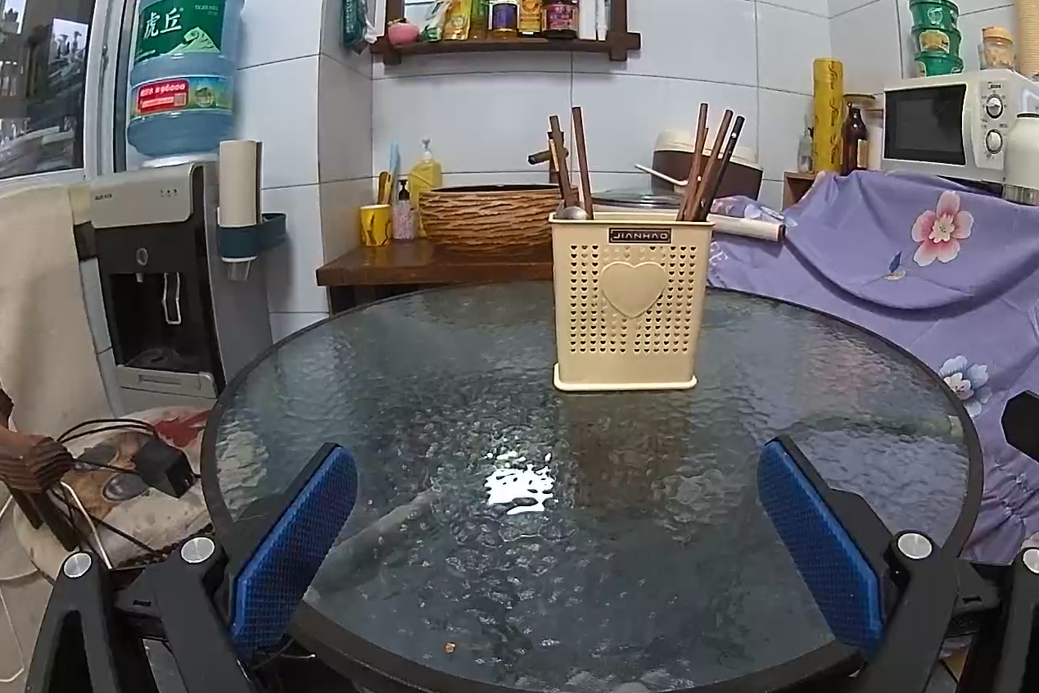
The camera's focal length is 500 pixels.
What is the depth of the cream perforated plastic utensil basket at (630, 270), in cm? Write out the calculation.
Actual span ≈ 13.1 cm
Edge pixels: (554, 301), (703, 299)
Apparent span = √((703 - 554)² + (301 - 299)²) = 149 px
Depth = focal length × actual span / apparent span = 500 × 13.1 / 149 = 44.0 cm
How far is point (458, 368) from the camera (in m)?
0.51
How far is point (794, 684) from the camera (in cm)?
15.1
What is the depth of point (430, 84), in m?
1.34
